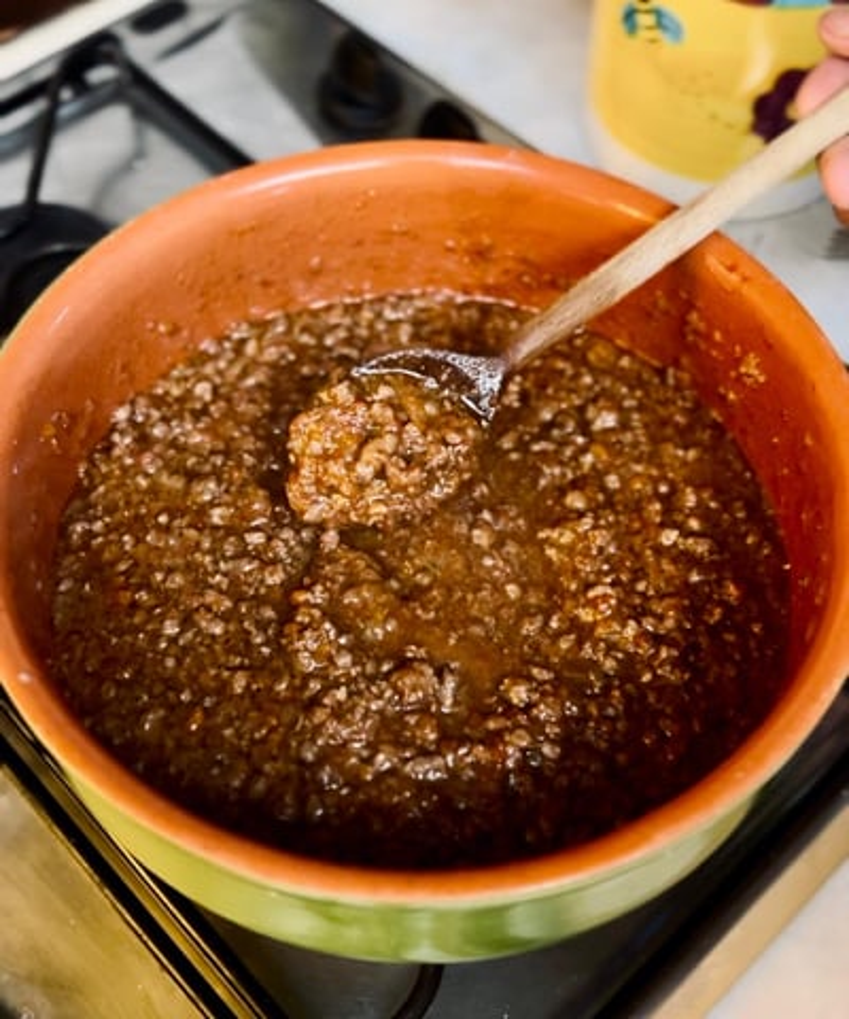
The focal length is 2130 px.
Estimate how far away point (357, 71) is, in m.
0.822
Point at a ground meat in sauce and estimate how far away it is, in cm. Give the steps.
Pixel: (423, 620)
Endpoints: (60, 595), (786, 608)
Size in pixels = sqrt((786 - 60)^2 + (608 - 595)^2) = 726 px
True size: about 22.0 cm
Distance = focal length * true size / size in pixels = 2130 * 22.0 / 726 = 64.5 cm
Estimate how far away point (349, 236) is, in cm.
70.3
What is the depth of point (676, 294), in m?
0.684
